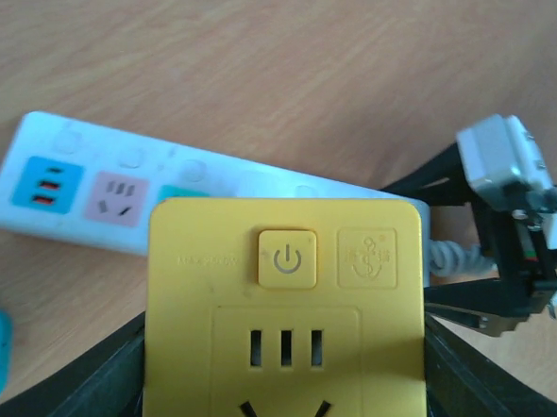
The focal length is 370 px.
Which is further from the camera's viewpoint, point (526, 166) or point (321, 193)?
point (321, 193)

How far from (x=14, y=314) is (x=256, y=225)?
0.762 ft

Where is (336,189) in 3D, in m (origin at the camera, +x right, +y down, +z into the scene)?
(0.043, -0.014, 0.276)

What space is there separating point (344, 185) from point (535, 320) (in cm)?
21.1

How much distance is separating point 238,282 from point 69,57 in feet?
0.977

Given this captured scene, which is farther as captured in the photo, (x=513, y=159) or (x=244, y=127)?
(x=244, y=127)

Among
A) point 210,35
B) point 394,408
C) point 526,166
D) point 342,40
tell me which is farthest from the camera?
point 342,40

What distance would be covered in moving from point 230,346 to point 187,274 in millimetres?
18

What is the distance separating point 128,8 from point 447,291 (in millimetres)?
339

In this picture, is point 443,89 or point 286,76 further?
point 443,89

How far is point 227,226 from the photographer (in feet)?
0.265

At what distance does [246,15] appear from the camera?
0.341m

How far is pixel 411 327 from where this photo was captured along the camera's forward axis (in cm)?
8.0

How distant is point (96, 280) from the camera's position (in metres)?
0.251

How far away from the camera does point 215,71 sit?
1.040 feet

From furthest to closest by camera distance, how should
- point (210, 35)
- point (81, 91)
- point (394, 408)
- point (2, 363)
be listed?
point (210, 35) → point (81, 91) → point (2, 363) → point (394, 408)

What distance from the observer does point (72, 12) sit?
303 mm

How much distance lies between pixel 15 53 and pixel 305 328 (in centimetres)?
32.6

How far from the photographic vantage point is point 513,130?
19.0 centimetres

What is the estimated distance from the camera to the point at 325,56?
1.141ft

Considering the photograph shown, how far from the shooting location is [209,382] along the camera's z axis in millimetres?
77

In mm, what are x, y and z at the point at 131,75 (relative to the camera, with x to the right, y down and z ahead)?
(-120, -109, 299)

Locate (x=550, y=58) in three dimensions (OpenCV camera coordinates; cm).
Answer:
(31.8, -17.5, 42.0)
